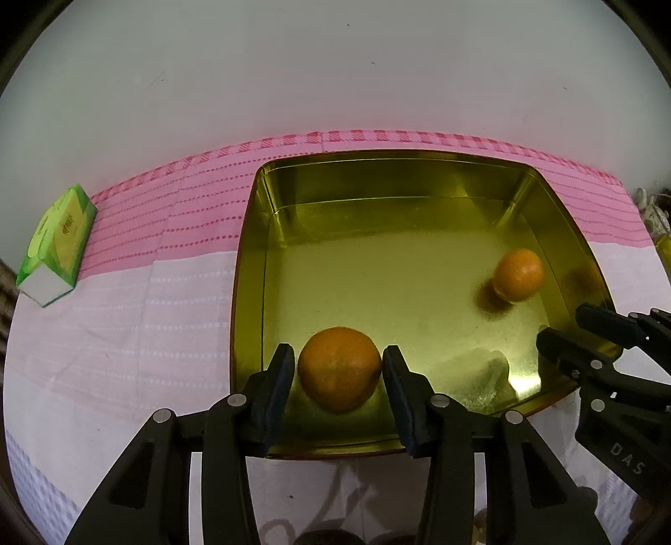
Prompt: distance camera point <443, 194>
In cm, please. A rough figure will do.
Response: ~20cm.

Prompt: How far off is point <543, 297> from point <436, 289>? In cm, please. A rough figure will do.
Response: ~10cm.

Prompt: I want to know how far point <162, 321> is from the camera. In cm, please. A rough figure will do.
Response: ~16cm.

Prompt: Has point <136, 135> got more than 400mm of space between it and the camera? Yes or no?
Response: No.

